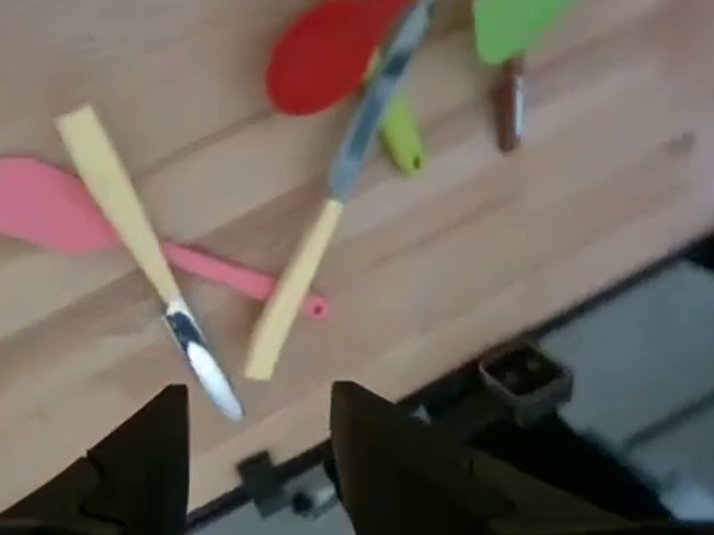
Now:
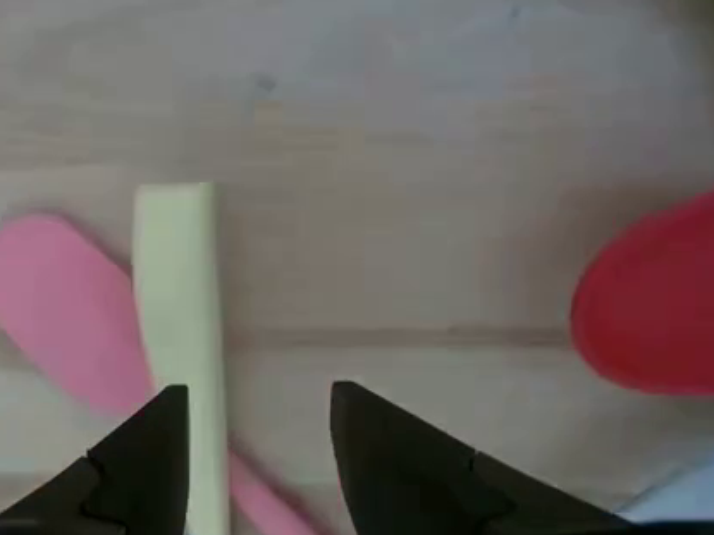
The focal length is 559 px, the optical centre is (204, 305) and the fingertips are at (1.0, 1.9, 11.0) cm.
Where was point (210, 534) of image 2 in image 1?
[168, 281]
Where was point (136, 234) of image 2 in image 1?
[69, 143]
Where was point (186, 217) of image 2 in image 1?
[85, 124]
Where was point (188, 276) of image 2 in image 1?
[100, 153]
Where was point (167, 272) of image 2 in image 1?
[90, 156]
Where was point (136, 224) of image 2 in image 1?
[66, 138]
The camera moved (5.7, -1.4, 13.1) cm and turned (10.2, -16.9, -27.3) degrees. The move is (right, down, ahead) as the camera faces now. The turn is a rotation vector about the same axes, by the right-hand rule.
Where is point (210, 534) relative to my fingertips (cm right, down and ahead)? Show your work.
Match in image 1: (168, 281)
Lens distortion: small
Without the rotation = (168, 281) rotated by (-10.2, 16.9, 27.3) degrees = (321, 404)
Shift in y = 404 - 534 = -130 px
Pixels from centre = 404 - 305 = 99 px
Depth = (focal length * move down - pixels from centre * move ahead) / shift = (559 * (-1.4) - 99 * 13.1) / (-130) = (-782.6 - 1296.9) / (-130) = -2079.5 / (-130) = 16.0 cm
Right of the camera = (x - centre x) * depth / focal length = (210 - 204) * 16.0 / 559 = 0.2 cm
Down from the camera = (y - centre y) * depth / focal length = (534 - 305) * 16.0 / 559 = 6.6 cm
Offset = (right, down, depth) - fingertips = (0.2, 6.6, 16.0) - (1.0, 1.9, 11.0) = (-0.8, 4.7, 5.0) cm
Between the fingers? no
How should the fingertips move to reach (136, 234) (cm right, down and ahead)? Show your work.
Match in image 1: (69, 143)
Lens distortion: small
Without the rotation = (69, 143) rotated by (-10.2, 16.9, 27.3) degrees = (295, 241)
Shift in x = 295 - 136 = 159 px
Pixels from centre = 295 - 204 = 91 px
Depth = (focal length * move right - pixels from centre * move ahead) / shift = (559 * 5.7 - 91 * 13.1) / 159 = (3186.3 - 1192.1) / 159 = 1994.2 / 159 = 12.5 cm
Right of the camera = (x - centre x) * depth / focal length = (136 - 204) * 12.5 / 559 = -1.5 cm
Down from the camera = (y - centre y) * depth / focal length = (234 - 305) * 12.5 / 559 = -1.6 cm
Offset = (right, down, depth) - fingertips = (-1.5, -1.6, 12.5) - (1.0, 1.9, 11.0) = (-2.5, -3.5, 1.5) cm
Between the fingers? no
